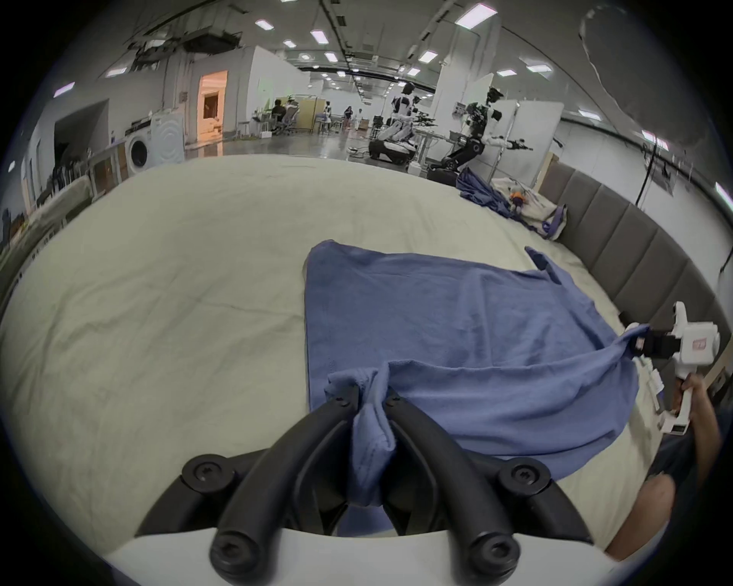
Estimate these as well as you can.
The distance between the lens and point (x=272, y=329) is 0.171 m.
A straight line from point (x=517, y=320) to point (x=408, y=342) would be 0.138 m long.
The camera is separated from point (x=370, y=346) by 0.169 m.
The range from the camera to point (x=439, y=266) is 0.264 m.
